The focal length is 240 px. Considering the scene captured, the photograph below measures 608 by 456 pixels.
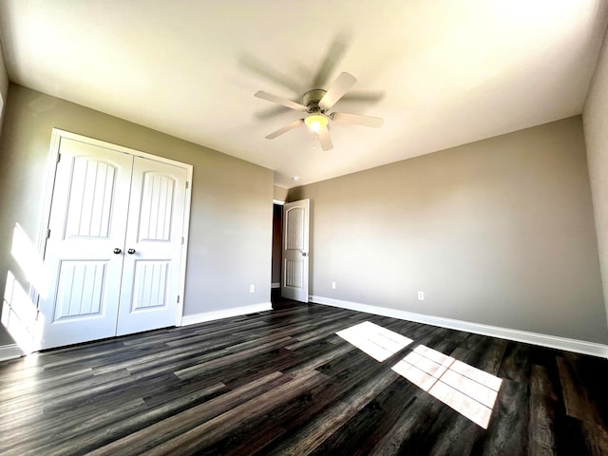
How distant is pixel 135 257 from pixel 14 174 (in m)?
1.28

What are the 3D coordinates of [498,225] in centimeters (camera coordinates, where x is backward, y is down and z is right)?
(-305, -3, 243)

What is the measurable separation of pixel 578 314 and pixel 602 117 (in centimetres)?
195

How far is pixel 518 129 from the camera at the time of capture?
299 cm

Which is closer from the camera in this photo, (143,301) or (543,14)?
(543,14)

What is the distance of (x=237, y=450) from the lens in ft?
3.93

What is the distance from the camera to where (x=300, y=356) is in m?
2.30

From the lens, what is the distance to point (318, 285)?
16.4 ft

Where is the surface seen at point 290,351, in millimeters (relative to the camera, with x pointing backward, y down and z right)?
(-2408, 1224, -136)

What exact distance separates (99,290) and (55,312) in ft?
1.22

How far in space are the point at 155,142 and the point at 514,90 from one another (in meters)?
4.02

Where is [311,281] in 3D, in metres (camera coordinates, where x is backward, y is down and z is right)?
(-5.14, 1.13, 0.15)

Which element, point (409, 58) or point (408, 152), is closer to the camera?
point (409, 58)

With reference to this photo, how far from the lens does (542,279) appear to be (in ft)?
9.00

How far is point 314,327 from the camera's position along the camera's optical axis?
128 inches

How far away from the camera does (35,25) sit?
5.66 ft

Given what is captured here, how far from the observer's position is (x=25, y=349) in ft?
7.46

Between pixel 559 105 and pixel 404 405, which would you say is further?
pixel 559 105

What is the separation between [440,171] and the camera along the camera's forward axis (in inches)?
142

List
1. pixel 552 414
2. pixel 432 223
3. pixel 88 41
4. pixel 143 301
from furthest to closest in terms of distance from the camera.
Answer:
pixel 432 223, pixel 143 301, pixel 88 41, pixel 552 414

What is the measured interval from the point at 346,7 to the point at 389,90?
0.93m

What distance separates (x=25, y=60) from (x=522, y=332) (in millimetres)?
5576

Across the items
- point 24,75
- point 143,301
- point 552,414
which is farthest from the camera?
point 143,301
